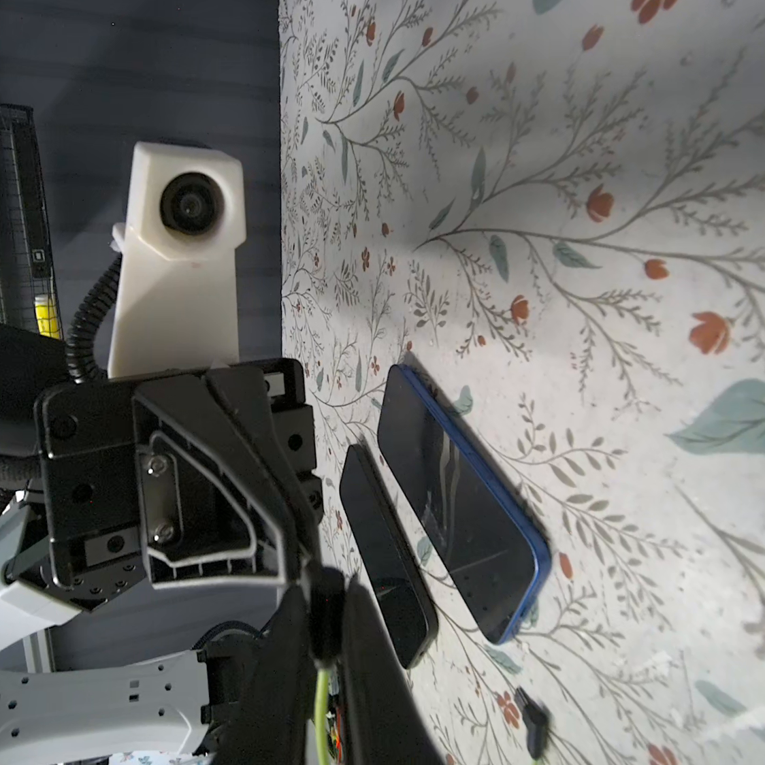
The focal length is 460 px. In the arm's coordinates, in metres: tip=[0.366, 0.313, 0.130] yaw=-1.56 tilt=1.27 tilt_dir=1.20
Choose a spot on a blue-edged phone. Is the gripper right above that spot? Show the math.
Blue-edged phone: at (488, 542)
Going straight down, the gripper lands at: (717, 531)
Gap right in the picture ≈ -0.092 m
Gap up in the picture ≈ -0.046 m
Picture right, in the arm's axes = (cos(yaw), sin(yaw)) = (cos(-1.56), sin(-1.56)) = (0.011, -1.000)
Picture up, in the arm's axes = (-sin(yaw), cos(yaw)) = (1.000, 0.011)
Move = gap right × picture right + gap up × picture up = -0.092 × (0.011, -1.000) + (-0.046) × (1.000, 0.011) = (-0.047, 0.091) m
Target = tip + move = (0.366, 0.313) + (-0.047, 0.091) = (0.319, 0.404) m
Length of the move = √((-0.047)² + 0.091²) = 0.102 m
Lined up (within 0.02 m)? 0.102 ≥ 0.02, so no
